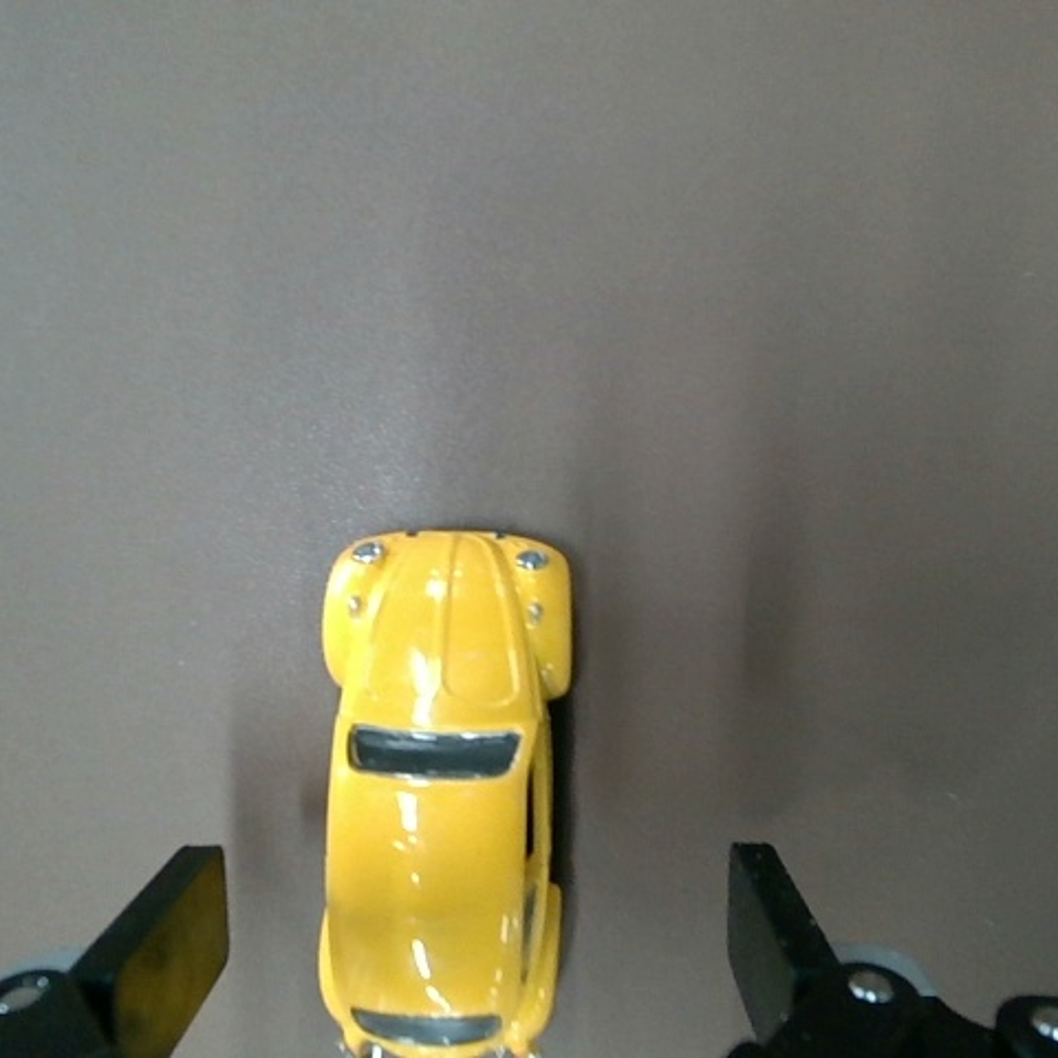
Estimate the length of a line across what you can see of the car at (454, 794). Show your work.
Real size ≈ 3.8 cm
Edges: (329, 793), (552, 796)
Apparent size = √((552 - 329)² + (796 - 793)²) = 223 px
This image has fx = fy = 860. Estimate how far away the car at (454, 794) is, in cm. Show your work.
Distance from the camera = focal length · real size / apparent size = 860 · 3.8 / 223 = 14.7 cm
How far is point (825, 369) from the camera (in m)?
0.174
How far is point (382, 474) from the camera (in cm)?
17.8
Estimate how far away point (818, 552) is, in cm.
17.4
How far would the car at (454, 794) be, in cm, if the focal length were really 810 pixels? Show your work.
Distance from the camera = focal length · real size / apparent size = 810 · 3.8 / 223 = 13.8 cm
